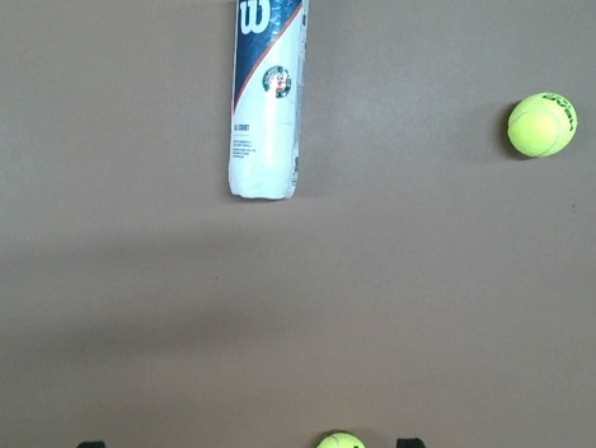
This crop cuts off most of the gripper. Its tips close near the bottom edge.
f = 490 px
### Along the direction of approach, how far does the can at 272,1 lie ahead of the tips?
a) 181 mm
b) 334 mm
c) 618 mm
b)

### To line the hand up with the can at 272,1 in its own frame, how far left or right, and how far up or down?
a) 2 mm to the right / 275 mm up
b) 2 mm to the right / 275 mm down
a)

